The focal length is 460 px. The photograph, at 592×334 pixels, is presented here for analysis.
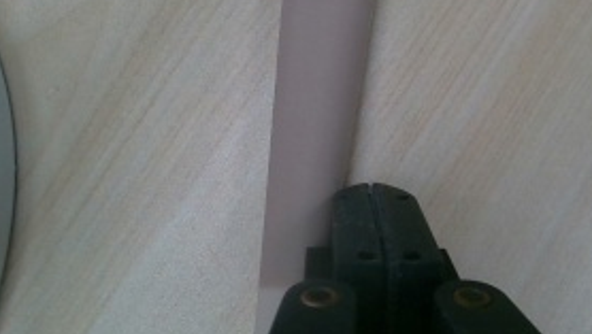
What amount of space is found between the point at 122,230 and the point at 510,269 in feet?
0.302

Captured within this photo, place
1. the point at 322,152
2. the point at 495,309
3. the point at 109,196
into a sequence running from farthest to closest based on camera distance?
the point at 109,196
the point at 322,152
the point at 495,309

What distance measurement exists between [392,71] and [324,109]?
1.07 inches

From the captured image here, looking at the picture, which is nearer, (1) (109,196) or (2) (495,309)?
(2) (495,309)

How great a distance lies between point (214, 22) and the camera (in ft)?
0.392

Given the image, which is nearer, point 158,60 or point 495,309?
point 495,309

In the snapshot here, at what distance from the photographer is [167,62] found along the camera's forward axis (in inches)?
4.64

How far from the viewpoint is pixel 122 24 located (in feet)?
0.395

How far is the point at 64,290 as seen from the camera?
0.109 m

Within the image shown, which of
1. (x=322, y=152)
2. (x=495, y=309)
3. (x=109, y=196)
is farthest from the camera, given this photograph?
(x=109, y=196)

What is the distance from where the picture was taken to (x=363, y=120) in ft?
0.370

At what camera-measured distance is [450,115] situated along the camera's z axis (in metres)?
0.112

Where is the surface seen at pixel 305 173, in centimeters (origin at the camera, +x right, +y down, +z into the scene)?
(0.2, 0.1, 9.2)

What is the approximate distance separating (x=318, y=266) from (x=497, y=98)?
0.210ft

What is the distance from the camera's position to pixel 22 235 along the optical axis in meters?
0.112

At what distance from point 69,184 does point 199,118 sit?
1.36 inches

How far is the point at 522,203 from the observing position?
4.22 inches

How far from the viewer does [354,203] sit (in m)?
0.088

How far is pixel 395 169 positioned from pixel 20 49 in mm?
98

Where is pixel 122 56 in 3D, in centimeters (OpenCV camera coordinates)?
(-4.3, -2.7, 11.9)

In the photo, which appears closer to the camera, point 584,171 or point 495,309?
point 495,309

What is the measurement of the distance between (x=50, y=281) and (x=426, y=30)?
0.359 ft

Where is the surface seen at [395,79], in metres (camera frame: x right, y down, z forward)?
(0.025, -0.022, 0.114)
